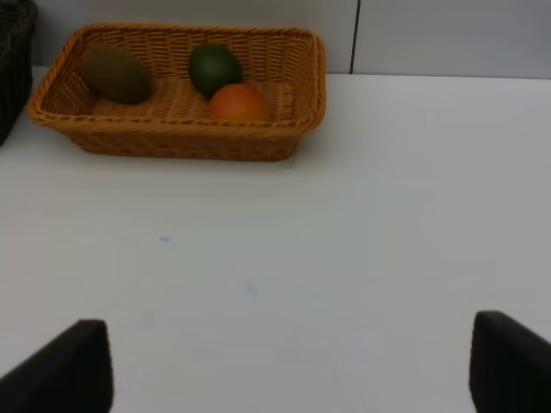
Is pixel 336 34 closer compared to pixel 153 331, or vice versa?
pixel 153 331

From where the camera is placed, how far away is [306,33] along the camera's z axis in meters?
0.61

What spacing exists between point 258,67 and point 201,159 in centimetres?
15.4

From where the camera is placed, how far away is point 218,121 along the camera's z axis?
494mm

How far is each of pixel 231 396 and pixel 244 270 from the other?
0.11 meters

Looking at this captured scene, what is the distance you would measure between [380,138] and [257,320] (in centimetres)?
26.8

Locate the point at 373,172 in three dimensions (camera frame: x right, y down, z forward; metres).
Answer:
(0.104, -0.040, 0.546)

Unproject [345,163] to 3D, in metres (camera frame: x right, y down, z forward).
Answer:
(0.076, -0.051, 0.557)

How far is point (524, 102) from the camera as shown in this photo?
0.62 m

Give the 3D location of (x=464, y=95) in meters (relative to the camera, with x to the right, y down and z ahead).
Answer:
(0.231, -0.141, 0.638)

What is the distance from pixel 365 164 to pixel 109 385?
0.47m

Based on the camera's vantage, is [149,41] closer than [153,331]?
No

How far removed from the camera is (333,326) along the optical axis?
1.380 ft

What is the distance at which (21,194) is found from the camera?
53.0 cm

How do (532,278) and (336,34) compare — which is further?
(336,34)

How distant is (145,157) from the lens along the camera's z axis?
1.853ft

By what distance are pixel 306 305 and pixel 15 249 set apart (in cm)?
27.3

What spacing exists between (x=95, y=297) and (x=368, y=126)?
0.35 metres

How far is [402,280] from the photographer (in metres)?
0.45

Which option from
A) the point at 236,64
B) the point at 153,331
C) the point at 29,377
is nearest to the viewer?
the point at 29,377

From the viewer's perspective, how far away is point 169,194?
1.727 feet

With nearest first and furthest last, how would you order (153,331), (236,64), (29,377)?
(29,377), (153,331), (236,64)

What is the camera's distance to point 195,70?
1.903ft
